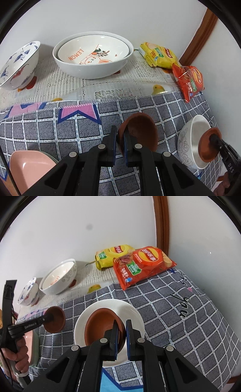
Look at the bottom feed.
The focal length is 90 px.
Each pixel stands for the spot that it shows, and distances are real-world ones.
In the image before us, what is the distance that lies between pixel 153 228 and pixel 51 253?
54.3cm

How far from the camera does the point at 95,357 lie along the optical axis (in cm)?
5.7

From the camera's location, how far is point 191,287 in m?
0.23

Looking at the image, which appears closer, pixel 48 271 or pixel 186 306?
pixel 186 306

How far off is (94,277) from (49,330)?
239mm

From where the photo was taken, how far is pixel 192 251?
27.4cm

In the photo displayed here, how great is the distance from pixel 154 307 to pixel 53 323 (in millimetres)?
259

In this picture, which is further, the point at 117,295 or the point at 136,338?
the point at 117,295

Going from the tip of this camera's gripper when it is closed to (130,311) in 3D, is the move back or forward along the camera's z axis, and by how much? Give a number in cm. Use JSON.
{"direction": "forward", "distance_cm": 3.4}

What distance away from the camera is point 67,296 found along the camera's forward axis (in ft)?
0.93

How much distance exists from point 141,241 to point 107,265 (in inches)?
10.07

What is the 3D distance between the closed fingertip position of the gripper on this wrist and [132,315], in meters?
0.04

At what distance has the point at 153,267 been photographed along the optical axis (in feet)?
0.80

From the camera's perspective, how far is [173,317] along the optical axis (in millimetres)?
174

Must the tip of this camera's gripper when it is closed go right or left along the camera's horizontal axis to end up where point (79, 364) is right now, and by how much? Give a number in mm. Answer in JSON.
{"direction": "left", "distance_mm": 36}

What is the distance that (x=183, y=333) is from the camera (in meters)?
0.16

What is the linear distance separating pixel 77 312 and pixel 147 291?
205mm

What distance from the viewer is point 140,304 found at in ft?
0.71

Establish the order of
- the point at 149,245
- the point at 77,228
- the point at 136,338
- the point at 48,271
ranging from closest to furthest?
the point at 136,338 → the point at 77,228 → the point at 48,271 → the point at 149,245

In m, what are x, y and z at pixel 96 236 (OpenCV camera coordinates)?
(-0.120, -0.288, 0.345)

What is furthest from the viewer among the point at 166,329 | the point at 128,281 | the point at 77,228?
the point at 77,228

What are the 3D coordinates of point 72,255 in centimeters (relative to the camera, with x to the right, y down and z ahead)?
(-24.3, -21.0, 37.2)

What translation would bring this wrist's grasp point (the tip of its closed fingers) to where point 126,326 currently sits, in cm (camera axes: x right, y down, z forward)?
(0.4, -0.4, -2.6)

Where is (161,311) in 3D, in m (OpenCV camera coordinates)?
(0.089, 0.030, 0.198)

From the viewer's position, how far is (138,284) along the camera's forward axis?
0.28 m

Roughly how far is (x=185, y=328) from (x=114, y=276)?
268mm

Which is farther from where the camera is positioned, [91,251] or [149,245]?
[149,245]
